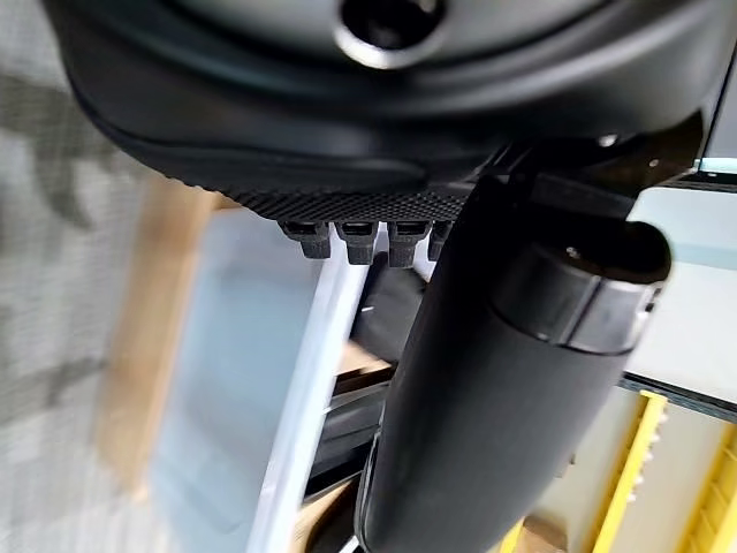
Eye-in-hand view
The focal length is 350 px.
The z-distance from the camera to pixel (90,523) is 65.8 cm.
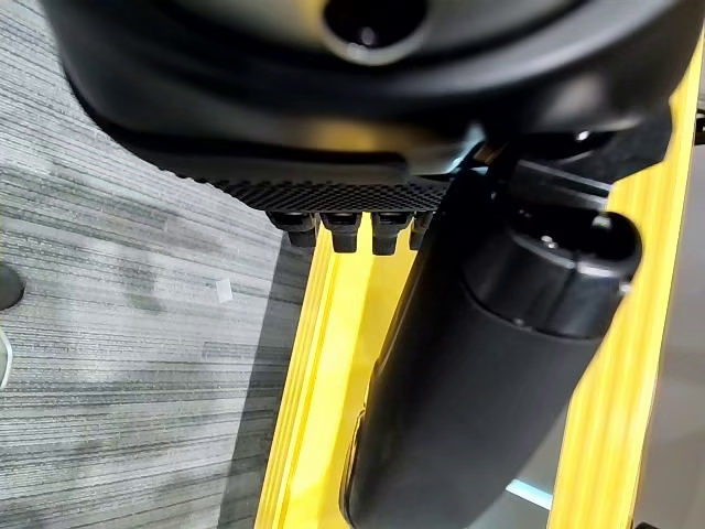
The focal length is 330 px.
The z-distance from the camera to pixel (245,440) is 66.7 cm.
